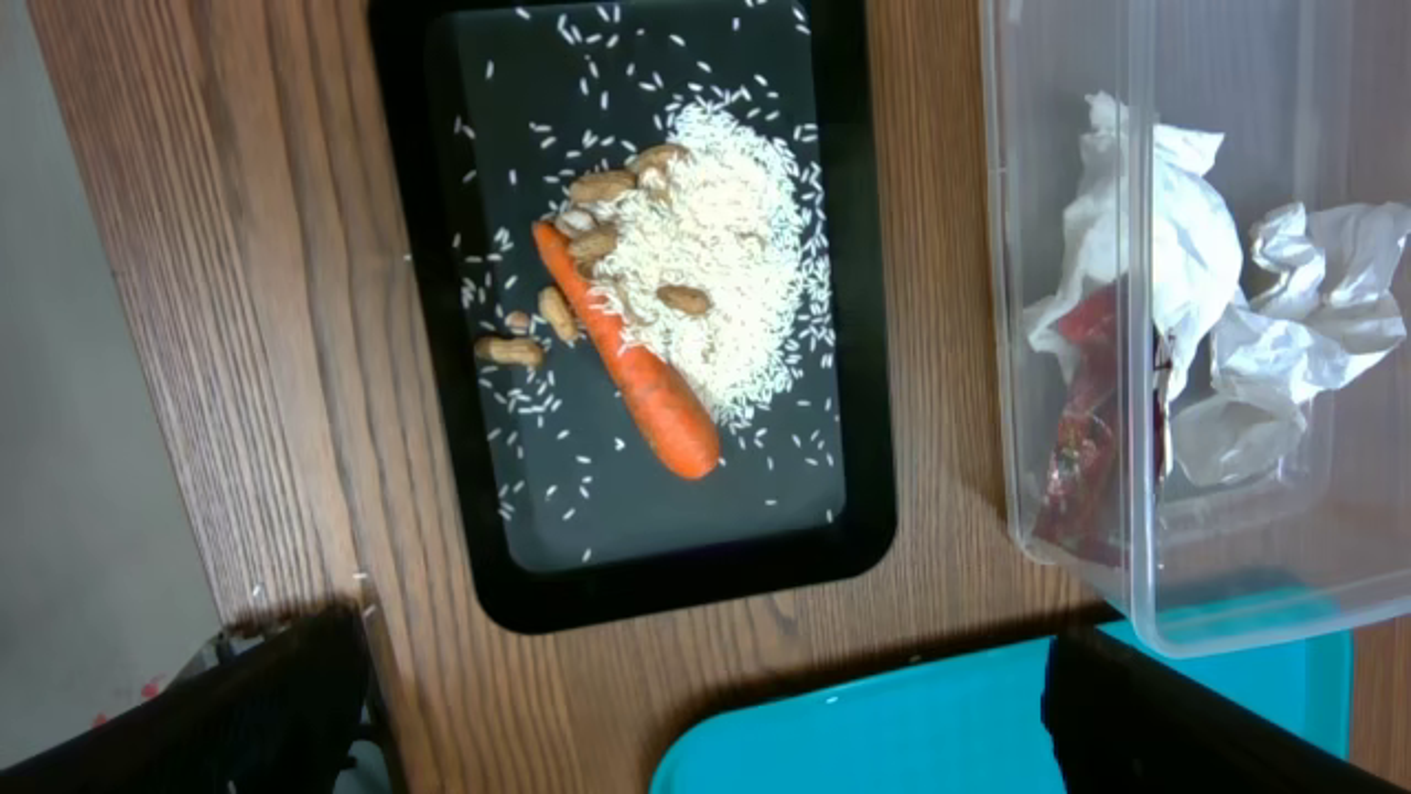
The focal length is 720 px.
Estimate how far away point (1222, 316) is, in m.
0.336
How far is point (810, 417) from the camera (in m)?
0.345
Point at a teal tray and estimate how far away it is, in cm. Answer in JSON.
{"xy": [929, 728], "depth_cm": 39.2}
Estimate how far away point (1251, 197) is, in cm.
36.2
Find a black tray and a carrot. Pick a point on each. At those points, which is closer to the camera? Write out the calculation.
Black tray: pixel (781, 526), depth ≈ 35.5 cm
Carrot: pixel (669, 411), depth ≈ 31.1 cm
Compare the depths: 31.1 < 35.5
Answer: carrot
